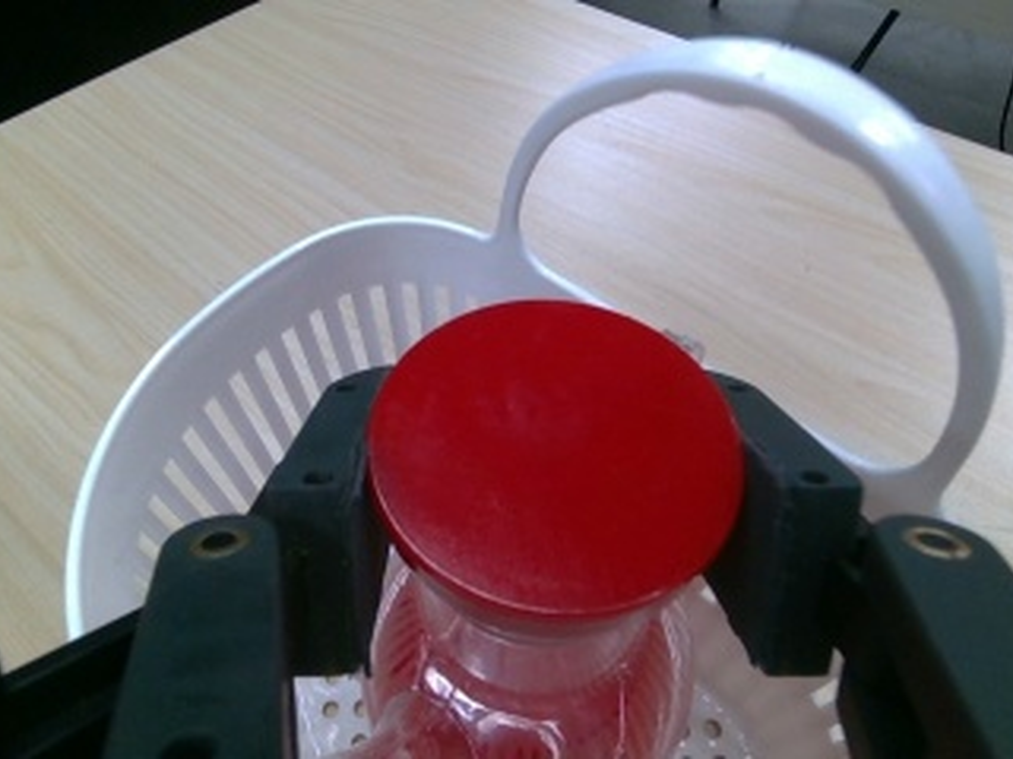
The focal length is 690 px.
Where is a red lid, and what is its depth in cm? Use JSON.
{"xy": [555, 438], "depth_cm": 7.1}
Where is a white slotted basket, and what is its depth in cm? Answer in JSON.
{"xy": [330, 308], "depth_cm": 16.5}
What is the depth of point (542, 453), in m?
0.07
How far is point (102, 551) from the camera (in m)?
0.11
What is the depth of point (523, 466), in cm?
6.9
